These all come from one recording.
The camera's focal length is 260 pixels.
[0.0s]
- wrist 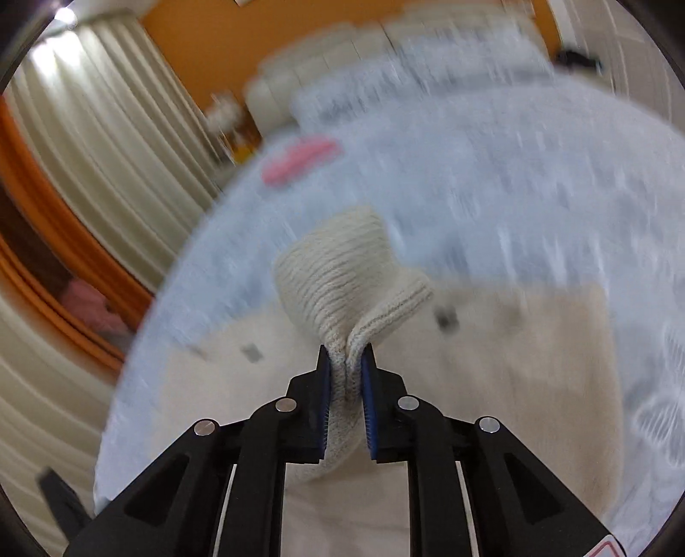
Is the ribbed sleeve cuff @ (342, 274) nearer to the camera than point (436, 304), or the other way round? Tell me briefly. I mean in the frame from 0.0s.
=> I'd say the ribbed sleeve cuff @ (342, 274).
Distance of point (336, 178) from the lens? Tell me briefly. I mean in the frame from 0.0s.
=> 21.4 inches.
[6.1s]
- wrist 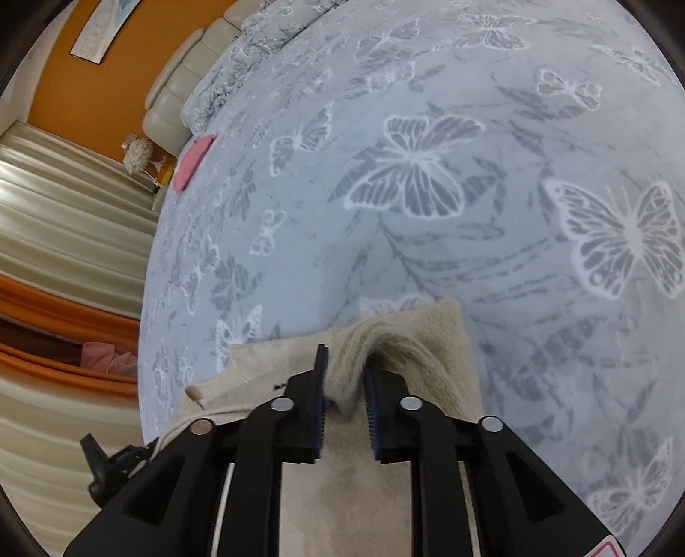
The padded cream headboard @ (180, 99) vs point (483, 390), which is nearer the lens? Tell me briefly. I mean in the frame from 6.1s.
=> Point (483, 390), it seems.
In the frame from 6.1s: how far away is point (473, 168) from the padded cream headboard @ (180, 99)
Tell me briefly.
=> Straight line: 69.8 inches.
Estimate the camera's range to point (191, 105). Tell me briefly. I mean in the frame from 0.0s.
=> Roughly 57.3 inches from the viewpoint.
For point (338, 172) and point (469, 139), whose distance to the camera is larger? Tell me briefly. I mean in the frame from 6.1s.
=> point (338, 172)
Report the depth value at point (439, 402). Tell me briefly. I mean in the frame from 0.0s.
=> Point (439, 402) sits about 7.4 inches away.
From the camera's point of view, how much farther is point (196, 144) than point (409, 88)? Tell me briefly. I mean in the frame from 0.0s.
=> 26.8 inches.
